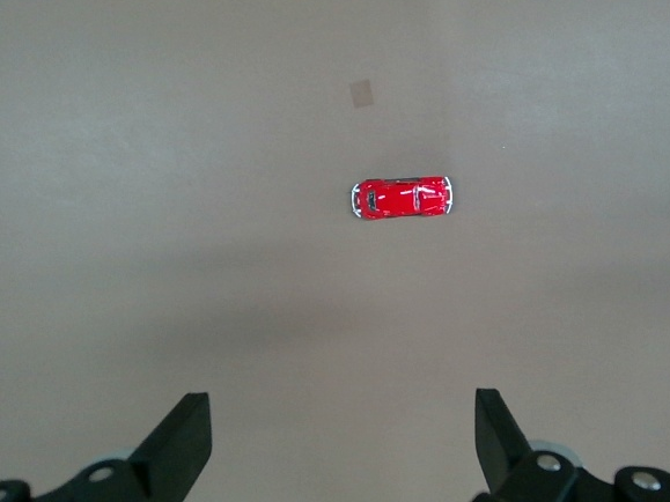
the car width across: 4.4 centimeters
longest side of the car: 11.8 centimeters
